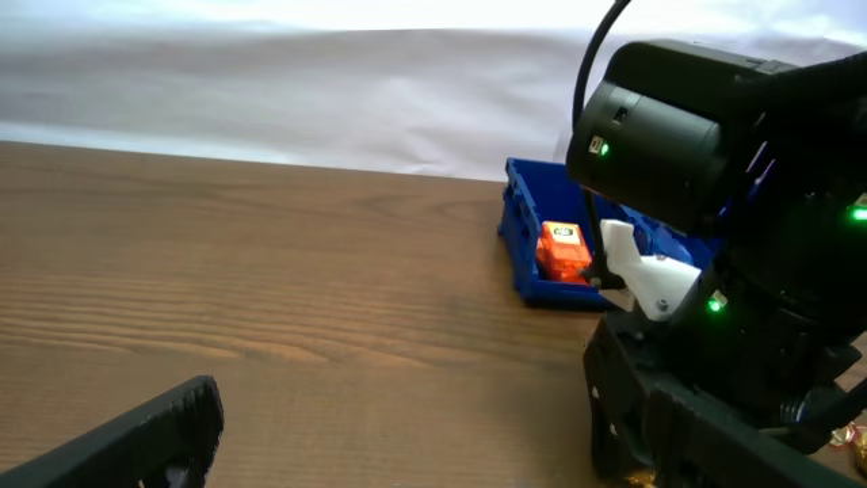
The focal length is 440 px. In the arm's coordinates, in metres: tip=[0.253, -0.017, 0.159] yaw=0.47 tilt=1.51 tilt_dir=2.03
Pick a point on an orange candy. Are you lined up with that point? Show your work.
Orange candy: pixel (562, 251)
Going straight down, the gripper lands: below the image
Offset right in the image ≈ 0.121 m
Offset up in the image ≈ 0.280 m
Image right, in the arm's axes = (cos(yaw), sin(yaw)) = (cos(0.47), sin(0.47)) = (0.892, 0.453)
Image up, in the arm's axes = (-sin(yaw), cos(yaw)) = (-0.453, 0.892)
Move = offset right × image right + offset up × image up = 0.121 × (0.892, 0.453) + 0.280 × (-0.453, 0.892) = (-0.019, 0.305) m
New position = tip + move = (0.253, -0.017) + (-0.019, 0.305) = (0.234, 0.288) m
Distance to move = √((-0.019)² + 0.305²) = 0.306 m
Lined up (within 0.02 m)? 0.306 ≥ 0.02, so no
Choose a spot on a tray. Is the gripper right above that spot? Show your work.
Tray: pixel (522, 232)
Going straight down, the gripper lands: below the image
Offset right in the image ≈ 0.088 m
Offset up in the image ≈ 0.310 m
Image right, in the arm's axes = (cos(yaw), sin(yaw)) = (cos(0.47), sin(0.47)) = (0.892, 0.453)
Image up, in the arm's axes = (-sin(yaw), cos(yaw)) = (-0.453, 0.892)
Move = offset right × image right + offset up × image up = 0.088 × (0.892, 0.453) + 0.310 × (-0.453, 0.892) = (-0.062, 0.316) m
New position = tip + move = (0.253, -0.017) + (-0.062, 0.316) = (0.191, 0.299) m
Distance to move = √((-0.062)² + 0.316²) = 0.322 m
Lined up (within 0.02 m)? 0.322 ≥ 0.02, so no
